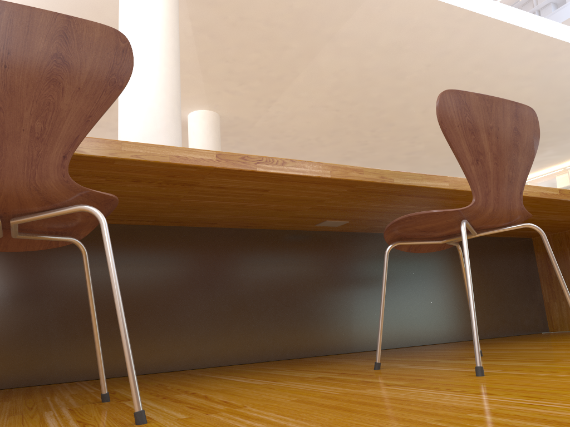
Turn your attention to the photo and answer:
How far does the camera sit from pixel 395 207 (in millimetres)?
1921

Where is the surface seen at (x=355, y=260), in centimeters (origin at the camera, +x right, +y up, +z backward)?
(34, -22, -235)

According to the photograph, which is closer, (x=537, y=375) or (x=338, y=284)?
(x=537, y=375)

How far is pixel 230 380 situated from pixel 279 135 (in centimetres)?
633

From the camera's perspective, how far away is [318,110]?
6.77 meters

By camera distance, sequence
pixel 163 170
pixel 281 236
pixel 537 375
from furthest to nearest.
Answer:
1. pixel 281 236
2. pixel 163 170
3. pixel 537 375

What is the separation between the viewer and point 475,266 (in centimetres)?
271

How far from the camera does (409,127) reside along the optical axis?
7463mm

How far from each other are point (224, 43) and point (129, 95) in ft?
6.96

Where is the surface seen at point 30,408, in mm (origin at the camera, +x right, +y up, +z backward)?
(-541, -416, -1049)

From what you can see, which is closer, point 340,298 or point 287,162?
point 287,162

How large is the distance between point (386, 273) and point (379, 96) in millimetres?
5450

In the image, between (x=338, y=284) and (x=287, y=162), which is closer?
(x=287, y=162)

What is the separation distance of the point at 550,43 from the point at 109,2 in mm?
4590

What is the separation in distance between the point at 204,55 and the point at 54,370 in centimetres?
426

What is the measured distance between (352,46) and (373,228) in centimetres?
365

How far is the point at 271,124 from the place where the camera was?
280 inches

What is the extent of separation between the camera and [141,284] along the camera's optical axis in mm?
1865

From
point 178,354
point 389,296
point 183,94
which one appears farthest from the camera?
point 183,94

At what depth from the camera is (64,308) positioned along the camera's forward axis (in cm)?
173

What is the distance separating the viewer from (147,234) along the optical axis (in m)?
1.92

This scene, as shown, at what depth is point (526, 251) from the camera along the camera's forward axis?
2.94m

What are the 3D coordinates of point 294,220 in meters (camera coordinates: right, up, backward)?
(0.04, -0.03, -2.03)
